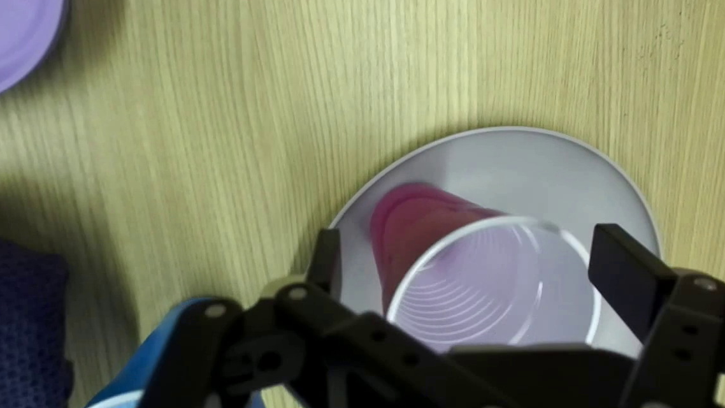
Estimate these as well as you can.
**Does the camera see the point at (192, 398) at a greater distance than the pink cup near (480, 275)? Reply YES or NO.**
NO

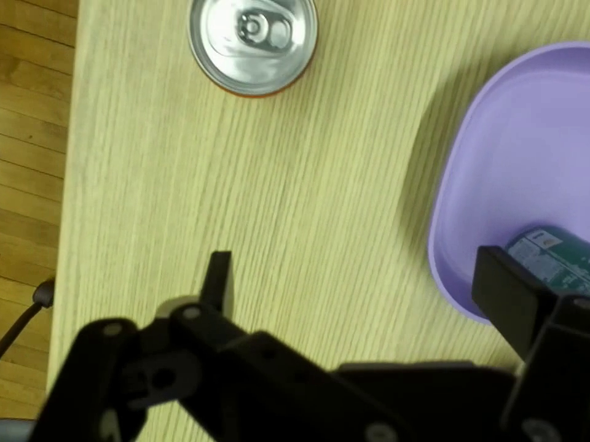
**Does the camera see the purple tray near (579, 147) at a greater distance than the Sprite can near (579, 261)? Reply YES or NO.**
YES

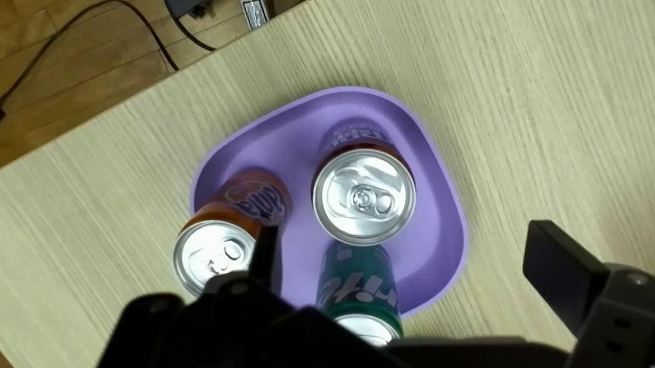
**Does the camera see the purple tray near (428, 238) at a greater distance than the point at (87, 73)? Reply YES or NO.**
NO

